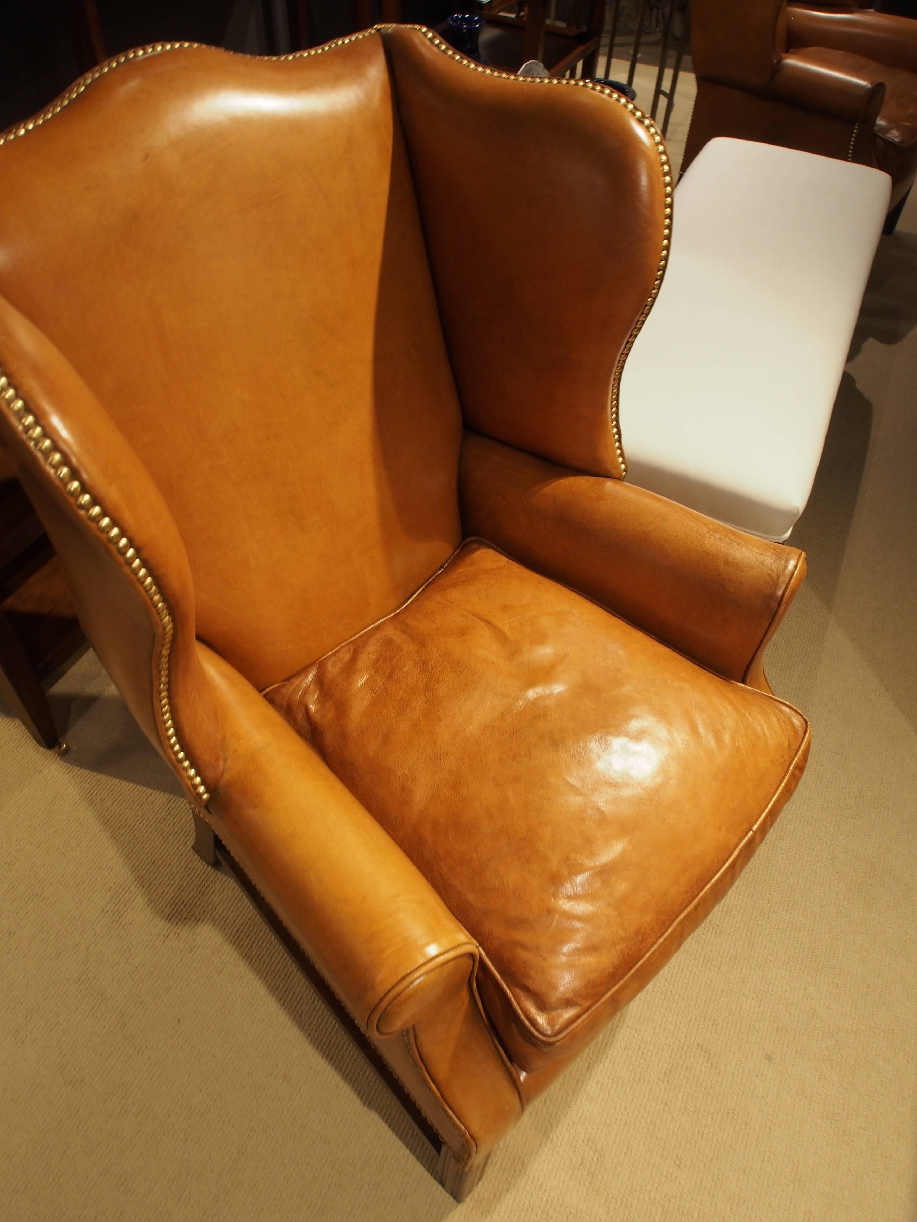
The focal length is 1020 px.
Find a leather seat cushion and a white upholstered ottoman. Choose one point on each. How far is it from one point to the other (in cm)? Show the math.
Leather seat cushion: pixel (548, 782), depth ≈ 108.8 cm
White upholstered ottoman: pixel (752, 331), depth ≈ 160.8 cm
Offset in the image plane ≈ 72.1 cm
Depth offset = 160.8 - 108.8 = 52.0 cm
Straight-line distance = √(offset in the image plane² + depth offset²) = √(72.1² + 52.0²) = 88.9 cm
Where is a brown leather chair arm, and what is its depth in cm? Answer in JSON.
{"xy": [330, 865], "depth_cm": 90.9}
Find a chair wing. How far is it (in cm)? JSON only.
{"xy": [536, 243], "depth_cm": 110.9}
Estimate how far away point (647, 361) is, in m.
1.578
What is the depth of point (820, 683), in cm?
172.5
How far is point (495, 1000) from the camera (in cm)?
99.1
